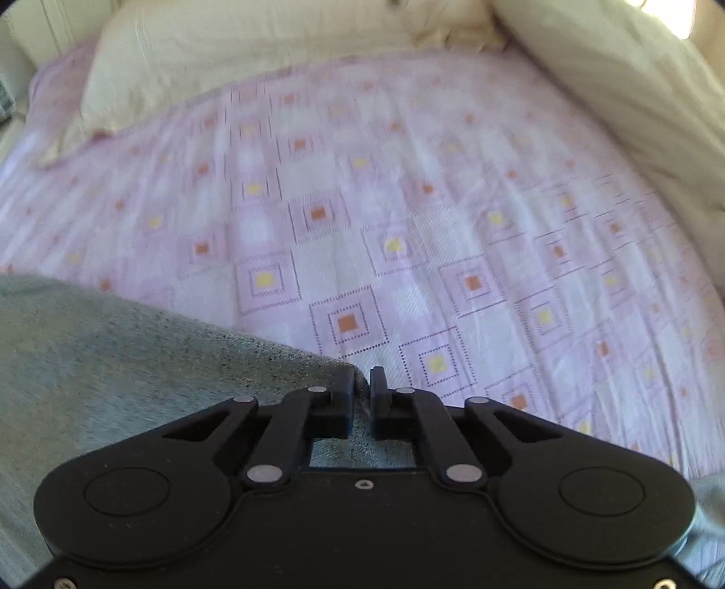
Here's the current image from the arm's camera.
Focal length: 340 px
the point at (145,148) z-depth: 0.264 m
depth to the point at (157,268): 0.203 m
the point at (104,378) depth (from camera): 0.147 m
